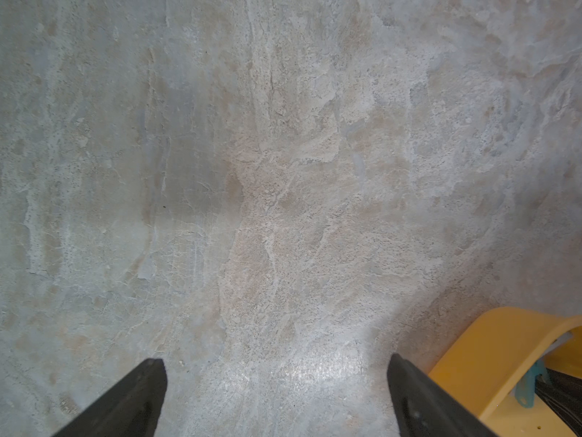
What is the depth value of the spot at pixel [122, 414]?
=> 6.5 centimetres
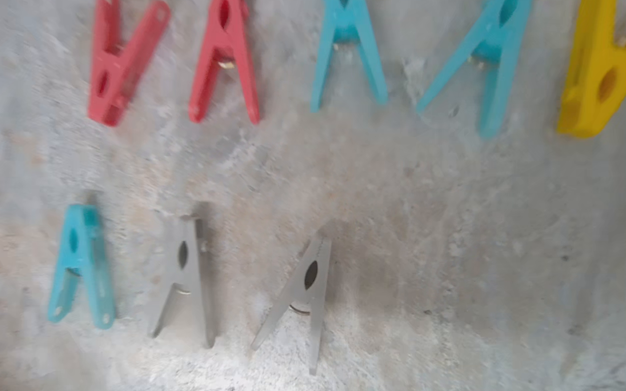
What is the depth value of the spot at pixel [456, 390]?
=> 14.6 centimetres
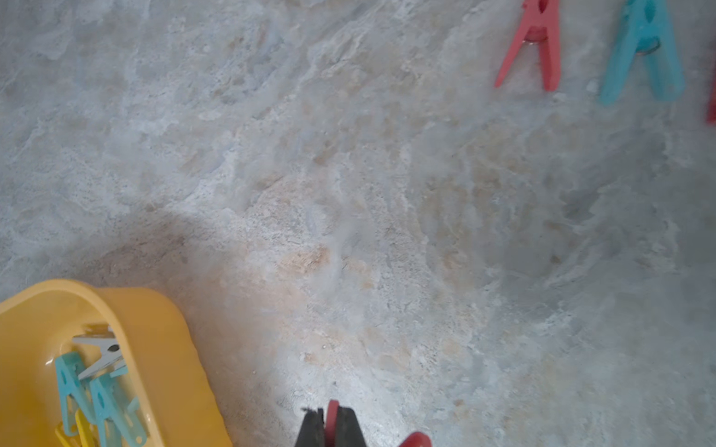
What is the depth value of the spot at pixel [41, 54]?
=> 24.5 centimetres
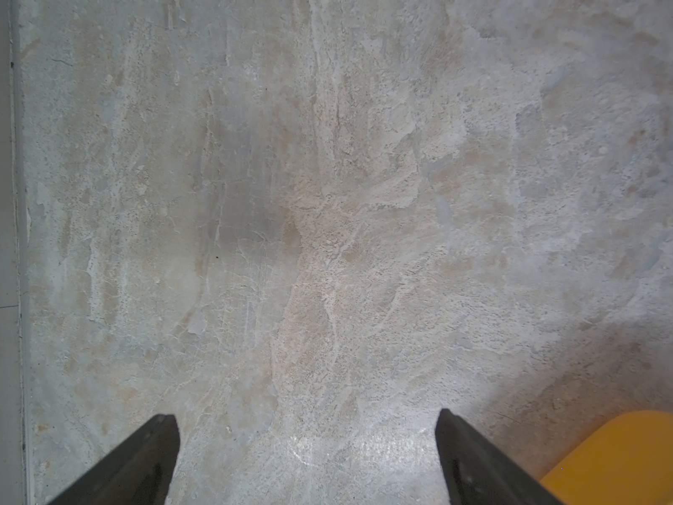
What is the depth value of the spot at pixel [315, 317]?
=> 20.3 centimetres
